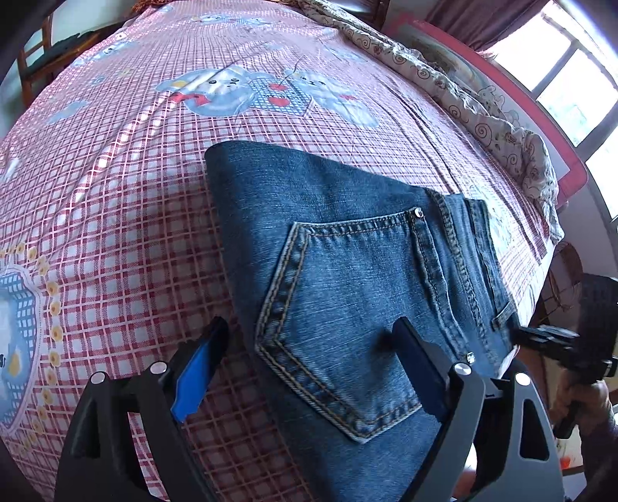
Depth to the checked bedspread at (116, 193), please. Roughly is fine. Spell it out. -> One hundred twenty millimetres.
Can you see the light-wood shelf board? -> No.
